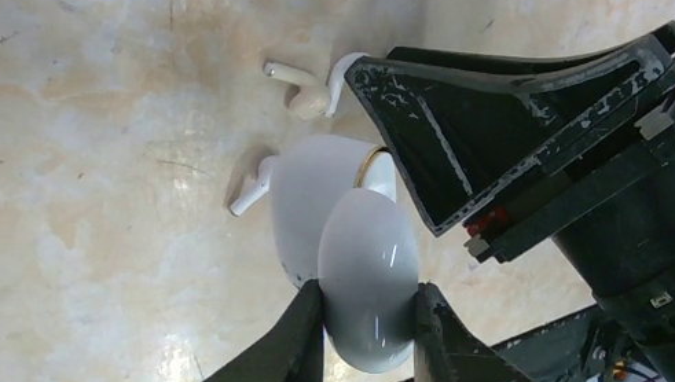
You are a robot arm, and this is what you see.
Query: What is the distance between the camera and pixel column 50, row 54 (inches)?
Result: Around 7.8 in.
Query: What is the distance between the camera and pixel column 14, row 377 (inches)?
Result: Around 9.0 in.
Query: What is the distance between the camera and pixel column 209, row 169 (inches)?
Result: Around 9.7 in.
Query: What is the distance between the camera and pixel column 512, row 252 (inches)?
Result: Around 8.4 in.
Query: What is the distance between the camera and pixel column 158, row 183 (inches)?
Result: Around 9.3 in.
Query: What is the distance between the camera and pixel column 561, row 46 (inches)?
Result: Around 14.1 in.
